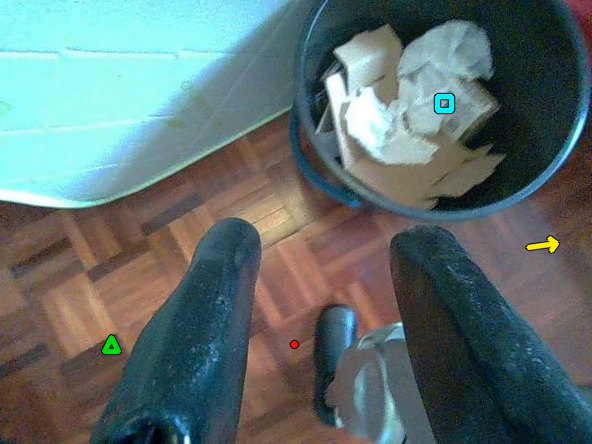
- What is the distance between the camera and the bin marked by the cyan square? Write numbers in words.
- Nineteen inches.
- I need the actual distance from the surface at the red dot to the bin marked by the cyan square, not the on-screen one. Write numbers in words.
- Eighteen inches.
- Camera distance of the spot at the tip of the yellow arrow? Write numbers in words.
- Twenty-five inches.
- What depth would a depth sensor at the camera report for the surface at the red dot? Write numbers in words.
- Twenty-five inches.
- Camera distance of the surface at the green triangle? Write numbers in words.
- Twenty-six inches.
